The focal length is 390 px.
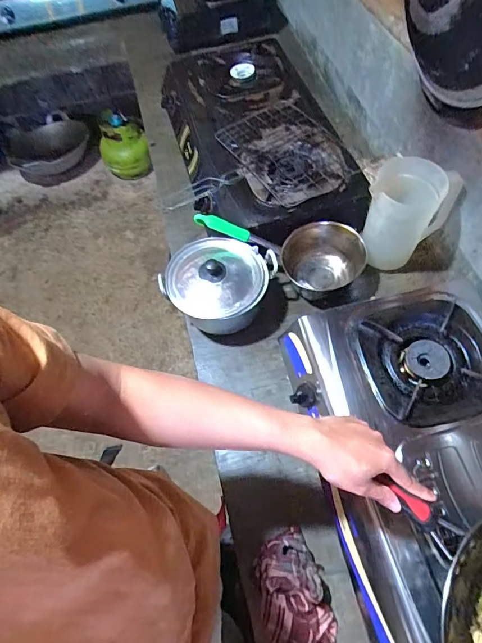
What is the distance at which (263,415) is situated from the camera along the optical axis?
432 mm

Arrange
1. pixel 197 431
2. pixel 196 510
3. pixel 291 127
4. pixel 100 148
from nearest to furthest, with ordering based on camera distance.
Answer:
pixel 197 431, pixel 196 510, pixel 291 127, pixel 100 148

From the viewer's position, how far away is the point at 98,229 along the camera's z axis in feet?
6.231

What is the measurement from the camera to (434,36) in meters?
0.617

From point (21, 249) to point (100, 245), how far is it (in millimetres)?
425

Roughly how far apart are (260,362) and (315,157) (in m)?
0.486

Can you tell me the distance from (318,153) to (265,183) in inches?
5.62

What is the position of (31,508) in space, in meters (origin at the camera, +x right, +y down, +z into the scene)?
(-0.130, 0.116, 0.246)

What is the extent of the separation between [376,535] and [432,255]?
25.04 inches

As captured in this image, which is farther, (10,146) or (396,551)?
(10,146)

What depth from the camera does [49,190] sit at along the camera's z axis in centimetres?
213.7

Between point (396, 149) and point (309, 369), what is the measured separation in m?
0.691

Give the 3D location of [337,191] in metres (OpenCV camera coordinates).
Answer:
(0.217, -0.292, 0.886)

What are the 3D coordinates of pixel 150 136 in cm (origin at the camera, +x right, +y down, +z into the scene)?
(-27.9, -56.9, 121.2)

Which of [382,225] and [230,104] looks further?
[230,104]

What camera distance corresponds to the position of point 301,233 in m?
0.908

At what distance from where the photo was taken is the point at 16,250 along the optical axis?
75.79 inches

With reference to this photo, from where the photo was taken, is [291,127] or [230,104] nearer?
[291,127]

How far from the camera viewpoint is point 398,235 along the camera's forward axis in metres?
0.805

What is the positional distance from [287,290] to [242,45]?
82.2 cm

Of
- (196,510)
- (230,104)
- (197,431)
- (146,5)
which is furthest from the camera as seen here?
(146,5)

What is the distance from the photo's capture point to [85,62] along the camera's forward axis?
1595 millimetres

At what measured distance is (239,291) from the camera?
79.5 centimetres
